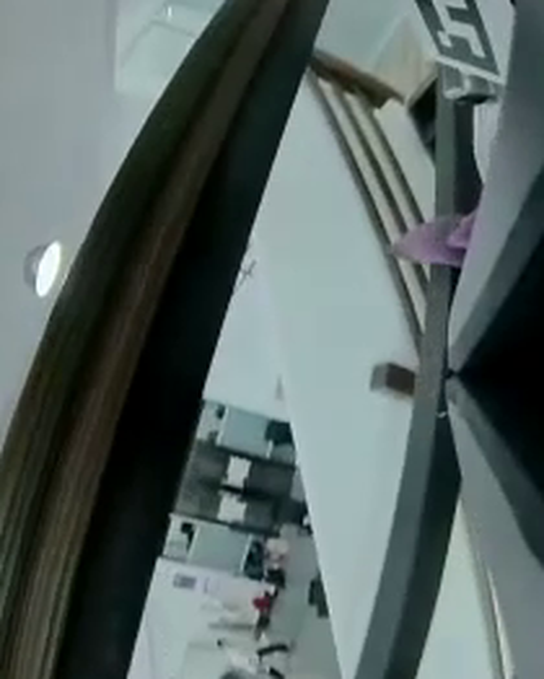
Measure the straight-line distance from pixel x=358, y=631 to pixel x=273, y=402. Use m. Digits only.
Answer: 6.47
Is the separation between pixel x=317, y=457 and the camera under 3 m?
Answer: Yes
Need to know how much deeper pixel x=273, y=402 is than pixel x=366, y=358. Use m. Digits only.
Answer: 6.08
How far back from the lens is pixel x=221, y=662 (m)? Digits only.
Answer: 6.05
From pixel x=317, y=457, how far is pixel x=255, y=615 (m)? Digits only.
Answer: 6.85
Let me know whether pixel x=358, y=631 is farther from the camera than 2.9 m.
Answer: No
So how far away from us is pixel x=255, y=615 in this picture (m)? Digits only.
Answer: 6.61
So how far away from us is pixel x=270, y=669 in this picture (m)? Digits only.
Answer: 5.82
